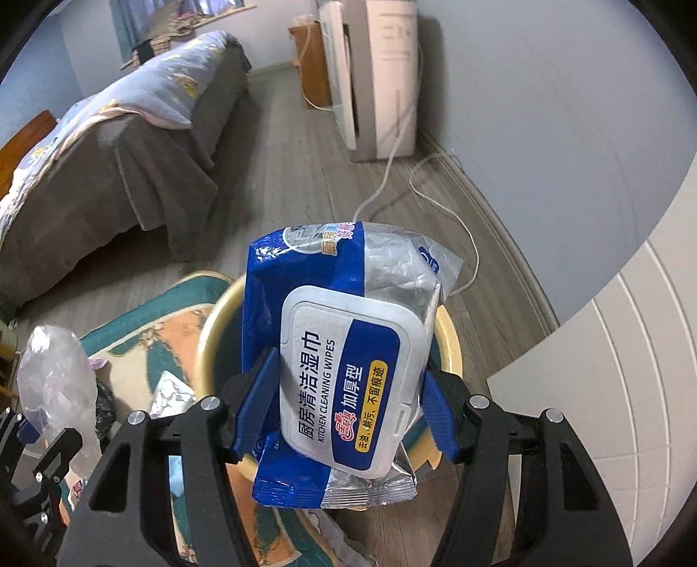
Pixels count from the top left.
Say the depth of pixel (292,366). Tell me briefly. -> Roughly 111 mm.
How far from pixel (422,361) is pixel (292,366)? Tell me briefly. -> Approximately 55 mm.
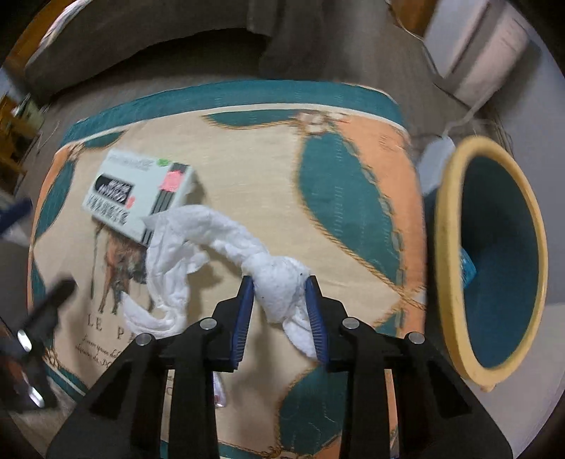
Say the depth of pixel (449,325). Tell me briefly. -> Roughly 103 mm.
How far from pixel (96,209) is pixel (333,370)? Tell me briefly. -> Approximately 222 mm.
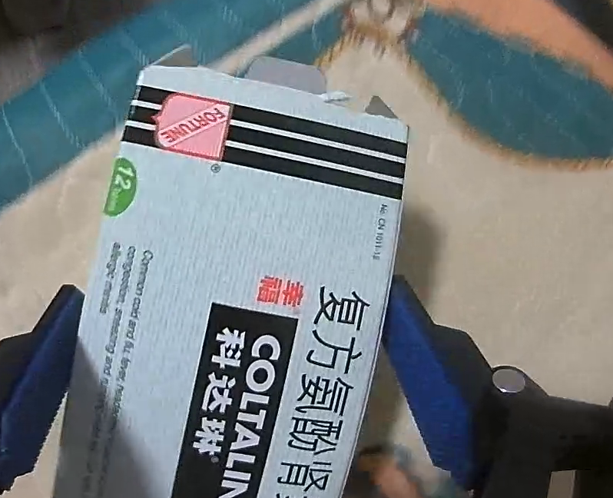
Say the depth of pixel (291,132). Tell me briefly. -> Roughly 110 mm.
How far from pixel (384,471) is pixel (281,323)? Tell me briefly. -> Approximately 66 mm.
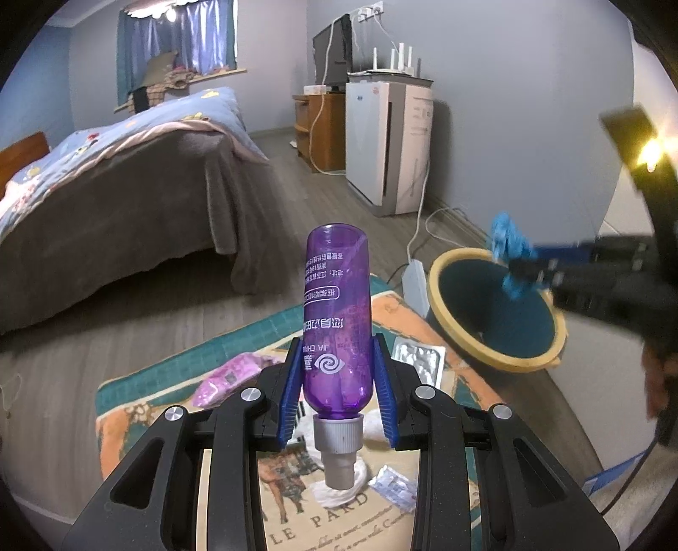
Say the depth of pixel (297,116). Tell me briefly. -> Roughly 1534 mm.
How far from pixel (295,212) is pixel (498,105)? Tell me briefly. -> Approximately 912 mm.
